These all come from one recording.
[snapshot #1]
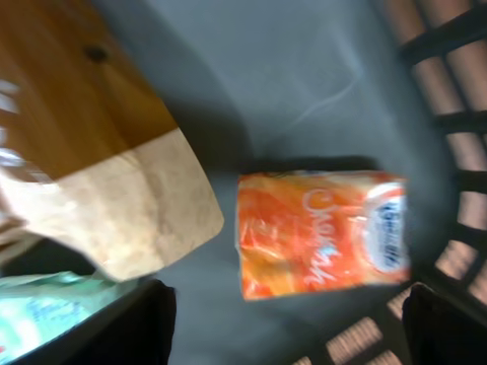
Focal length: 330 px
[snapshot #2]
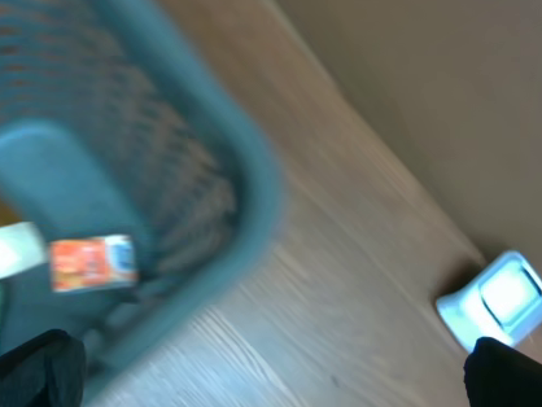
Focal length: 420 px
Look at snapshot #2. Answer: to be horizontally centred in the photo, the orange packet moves right.
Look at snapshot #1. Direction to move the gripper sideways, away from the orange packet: left.
